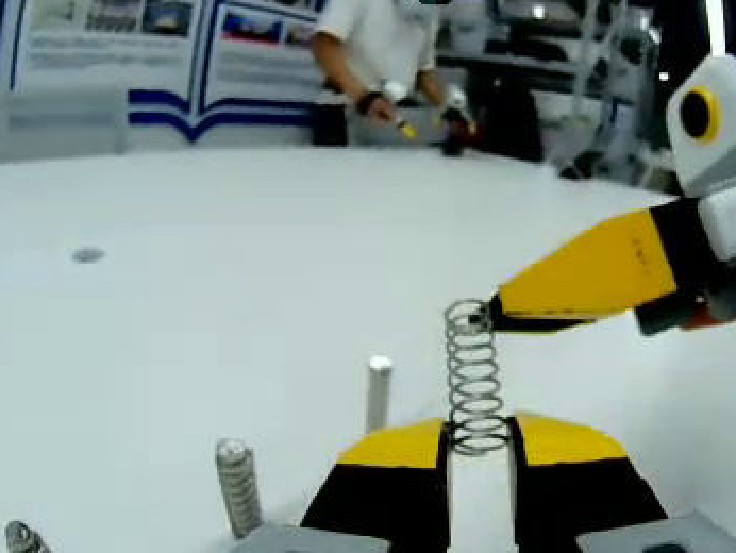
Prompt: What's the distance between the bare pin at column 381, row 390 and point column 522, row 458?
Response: 14.2cm.

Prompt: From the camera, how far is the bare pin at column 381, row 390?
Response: 22.4cm.

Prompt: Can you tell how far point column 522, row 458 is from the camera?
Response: 8.5cm.

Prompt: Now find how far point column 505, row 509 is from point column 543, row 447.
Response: 14.7cm.

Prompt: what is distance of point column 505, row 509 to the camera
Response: 20.3cm.

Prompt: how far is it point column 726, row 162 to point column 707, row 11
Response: 531.1cm.

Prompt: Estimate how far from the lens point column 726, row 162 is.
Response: 14.5cm.

